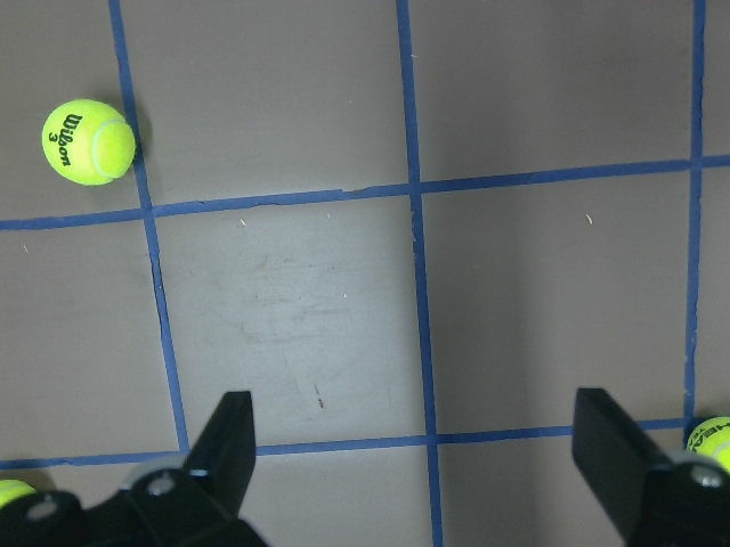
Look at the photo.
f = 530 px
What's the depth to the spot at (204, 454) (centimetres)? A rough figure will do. 11 centimeters
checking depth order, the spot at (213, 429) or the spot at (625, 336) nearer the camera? The spot at (213, 429)
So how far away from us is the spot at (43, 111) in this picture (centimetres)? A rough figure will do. 46 centimeters
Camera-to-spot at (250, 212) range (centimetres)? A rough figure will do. 47 centimeters
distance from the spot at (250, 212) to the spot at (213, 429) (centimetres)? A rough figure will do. 37 centimeters
